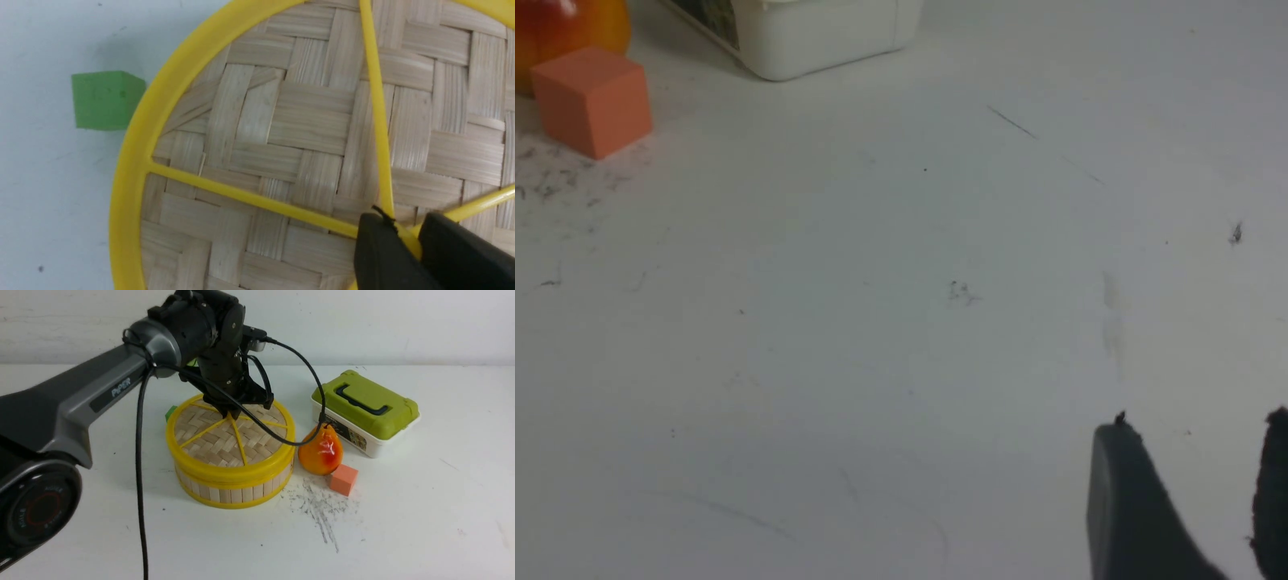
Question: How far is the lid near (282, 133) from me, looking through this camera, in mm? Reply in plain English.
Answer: 142 mm or so.

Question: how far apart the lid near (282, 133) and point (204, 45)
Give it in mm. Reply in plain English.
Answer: Just about 50 mm.

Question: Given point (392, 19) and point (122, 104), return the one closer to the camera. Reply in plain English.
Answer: The closer one is point (392, 19).

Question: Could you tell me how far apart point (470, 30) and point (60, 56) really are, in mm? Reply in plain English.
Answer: I get 242 mm.

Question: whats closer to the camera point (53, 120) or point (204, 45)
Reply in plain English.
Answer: Point (204, 45) is nearer.

